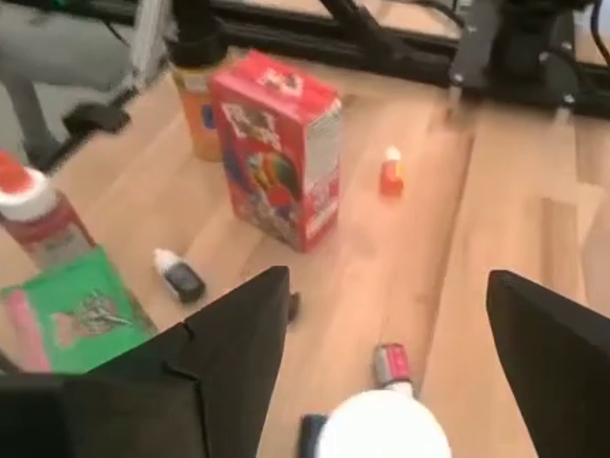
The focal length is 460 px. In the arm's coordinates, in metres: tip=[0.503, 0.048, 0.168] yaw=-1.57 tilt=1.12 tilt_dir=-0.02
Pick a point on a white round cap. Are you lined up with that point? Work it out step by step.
White round cap: at (387, 427)
Going straight down, the gripper lands at: (377, 401)
Gap right in the image ~ 0.003 m
Gap up in the image ~ -0.009 m
Image right, in the arm's axes = (cos(yaw), sin(yaw)) = (cos(-1.57), sin(-1.57)) = (0.001, -1.000)
Image up, in the arm's axes = (-sin(yaw), cos(yaw)) = (1.000, 0.001)
Move = gap right * image right + gap up * image up = 0.003 * (0.001, -1.000) + (-0.009) * (1.000, 0.001) = (-0.009, -0.003) m
New position = tip + move = (0.503, 0.048) + (-0.009, -0.003) = (0.494, 0.045) m
Length of the move = sqrt((-0.009)**2 + (-0.003)**2) = 0.009 m
Lined up (within 0.02 m)? 0.009 < 0.02, so yes
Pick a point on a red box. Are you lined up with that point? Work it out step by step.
Red box: at (283, 147)
Going straight down, the gripper lands at: (377, 401)
Gap right in the image ~ -0.051 m
Gap up in the image ~ 0.153 m
Image right, in the arm's axes = (cos(yaw), sin(yaw)) = (cos(-1.57), sin(-1.57)) = (0.001, -1.000)
Image up, in the arm's axes = (-sin(yaw), cos(yaw)) = (1.000, 0.001)
Move = gap right * image right + gap up * image up = -0.051 * (0.001, -1.000) + 0.153 * (1.000, 0.001) = (0.153, 0.051) m
New position = tip + move = (0.503, 0.048) + (0.153, 0.051) = (0.656, 0.099) m
Length of the move = sqrt(0.153**2 + 0.051**2) = 0.161 m
Lined up (within 0.02 m)? 0.161 >= 0.02, so no
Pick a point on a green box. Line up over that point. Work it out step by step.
Green box: at (68, 308)
Going straight down, the gripper lands at: (377, 401)
Gap right in the image ~ -0.112 m
Gap up in the image ~ 0.024 m
Image right, in the arm's axes = (cos(yaw), sin(yaw)) = (cos(-1.57), sin(-1.57)) = (0.001, -1.000)
Image up, in the arm's axes = (-sin(yaw), cos(yaw)) = (1.000, 0.001)
Move = gap right * image right + gap up * image up = -0.112 * (0.001, -1.000) + 0.024 * (1.000, 0.001) = (0.024, 0.112) m
New position = tip + move = (0.503, 0.048) + (0.024, 0.112) = (0.527, 0.160) m
Length of the move = sqrt(0.024**2 + 0.112**2) = 0.115 m
Lined up already (within 0.02 m)? 0.115 >= 0.02, so no
